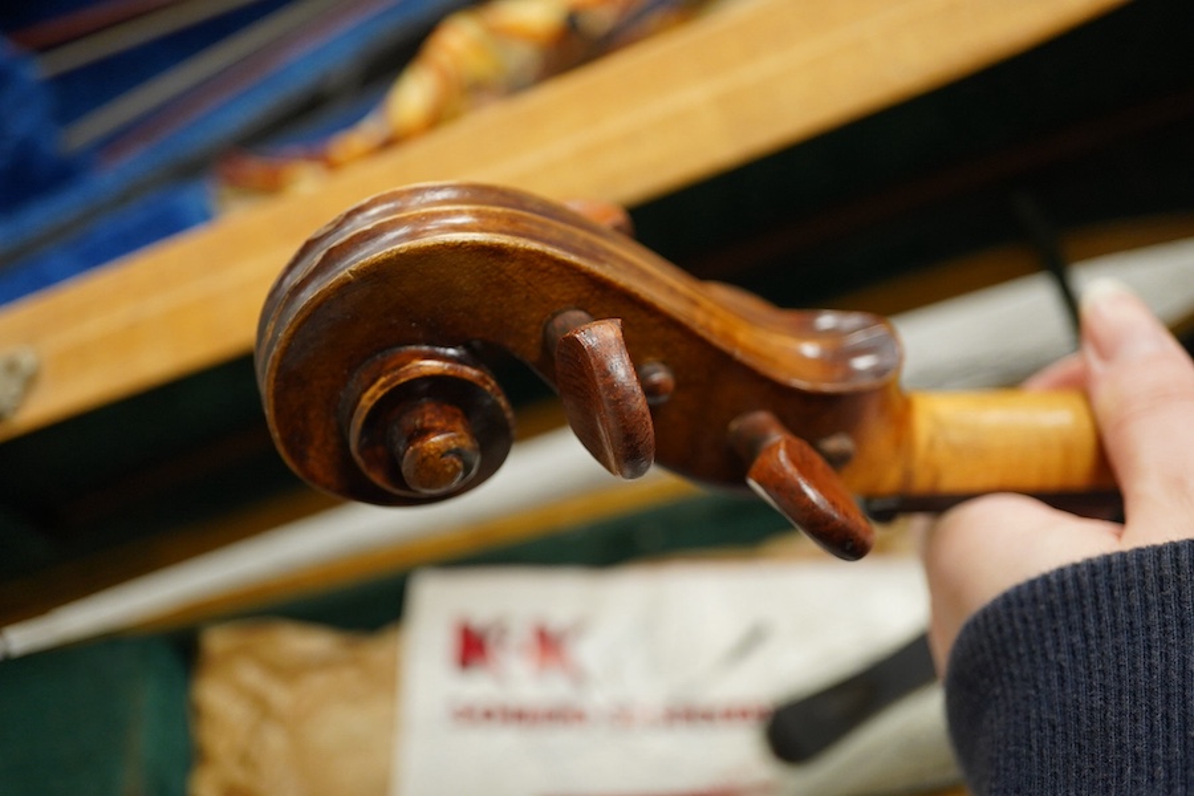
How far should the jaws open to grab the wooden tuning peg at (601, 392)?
Approx. 1.1 centimeters
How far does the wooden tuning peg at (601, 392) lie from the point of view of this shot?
Approx. 19.4 centimeters
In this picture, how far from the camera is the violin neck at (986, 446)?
Approx. 25.6 centimeters
